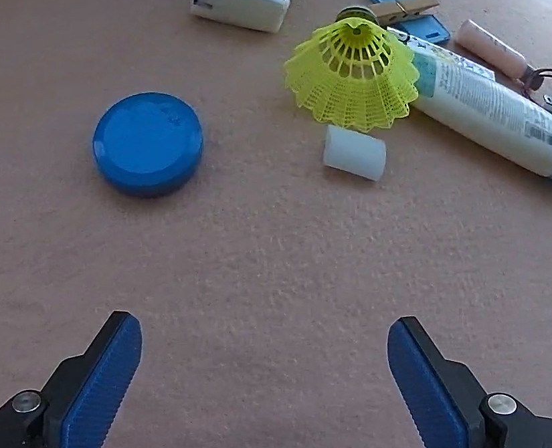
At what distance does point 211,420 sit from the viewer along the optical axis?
0.147 meters

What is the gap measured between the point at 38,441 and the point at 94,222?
0.116 m

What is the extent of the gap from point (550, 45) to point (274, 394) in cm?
35.9

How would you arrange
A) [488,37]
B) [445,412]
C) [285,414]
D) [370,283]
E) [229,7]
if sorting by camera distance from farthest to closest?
[488,37] → [229,7] → [370,283] → [285,414] → [445,412]

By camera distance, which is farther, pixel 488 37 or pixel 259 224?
pixel 488 37

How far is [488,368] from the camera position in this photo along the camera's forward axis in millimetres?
173

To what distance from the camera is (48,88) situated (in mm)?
185

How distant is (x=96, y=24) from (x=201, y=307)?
0.570 feet

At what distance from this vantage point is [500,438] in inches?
2.52

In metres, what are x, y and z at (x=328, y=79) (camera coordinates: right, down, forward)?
(0.026, -0.070, 0.189)

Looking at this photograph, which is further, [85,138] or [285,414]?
[85,138]

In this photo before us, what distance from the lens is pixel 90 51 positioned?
197 millimetres

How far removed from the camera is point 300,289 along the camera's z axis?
17.2 cm

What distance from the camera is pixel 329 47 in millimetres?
177

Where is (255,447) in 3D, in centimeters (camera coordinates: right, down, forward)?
(-0.7, 8.9, 14.6)

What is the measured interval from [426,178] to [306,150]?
0.065 meters

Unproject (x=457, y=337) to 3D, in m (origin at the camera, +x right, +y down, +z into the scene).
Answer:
(0.086, 0.054, 0.176)

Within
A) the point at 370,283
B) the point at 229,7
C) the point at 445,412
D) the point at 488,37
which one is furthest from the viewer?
the point at 488,37

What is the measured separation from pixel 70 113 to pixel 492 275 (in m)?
0.230

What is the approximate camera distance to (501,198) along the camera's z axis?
0.209 metres

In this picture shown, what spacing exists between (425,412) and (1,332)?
0.529 feet

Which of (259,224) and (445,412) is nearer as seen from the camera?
(445,412)

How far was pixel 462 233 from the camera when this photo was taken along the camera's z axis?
19.6 cm
